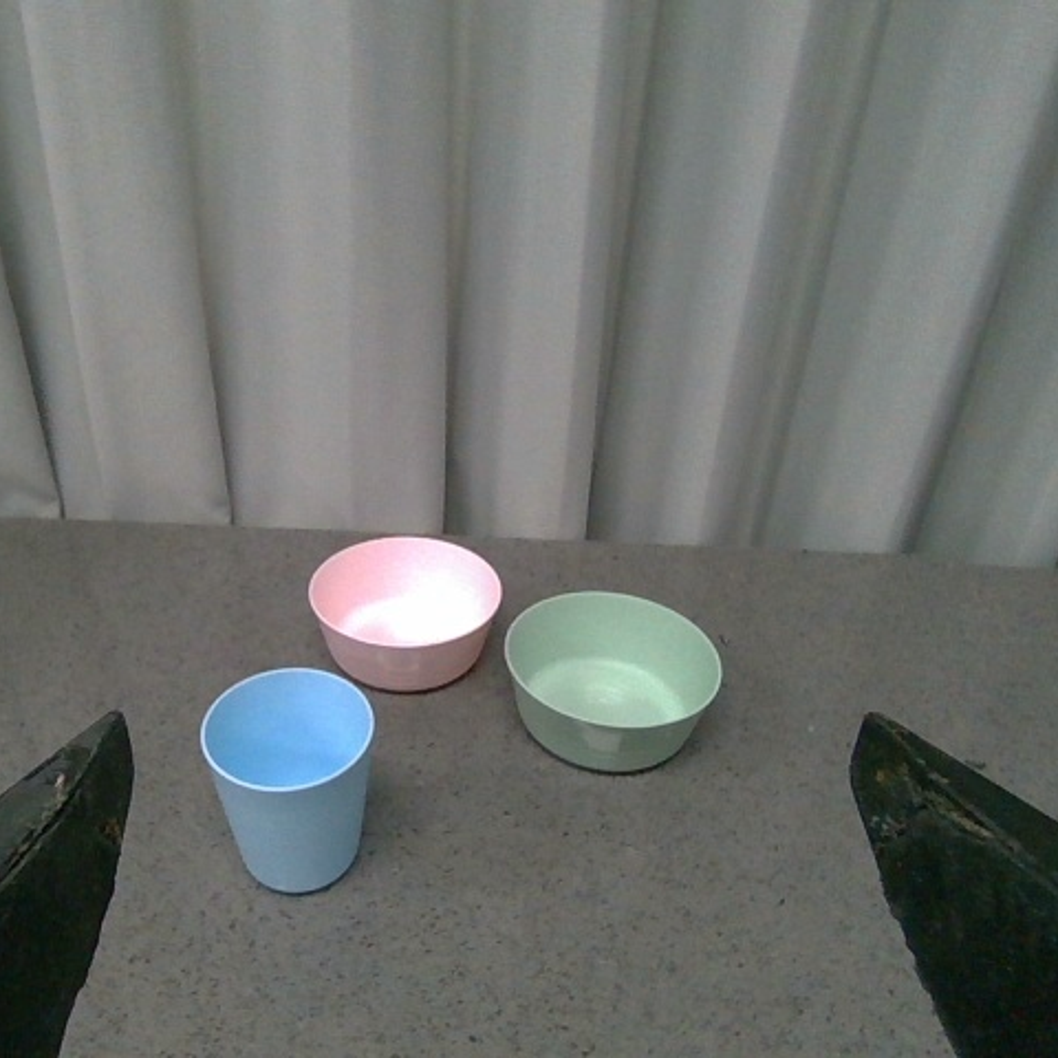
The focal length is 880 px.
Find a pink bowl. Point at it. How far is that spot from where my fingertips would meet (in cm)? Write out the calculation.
Where the fingertips would meet: pixel (471, 736), depth ≈ 10.0 cm
Pink bowl: pixel (404, 607), depth ≈ 60.9 cm
Forward = object depth − fingertip depth = 60.9 − 10.0 = 50.9 cm
Right of the fingertips ≈ -0.6 cm
Down from the fingertips ≈ 2.4 cm
Total distance = √(forward² + right² + down²) = √(50.9² + (-0.6)² + 2.4²) = 51.0 cm
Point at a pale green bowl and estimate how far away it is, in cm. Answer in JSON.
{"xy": [611, 675], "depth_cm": 54.3}
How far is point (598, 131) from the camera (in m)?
0.538
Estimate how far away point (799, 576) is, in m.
0.652
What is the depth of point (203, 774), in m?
0.481
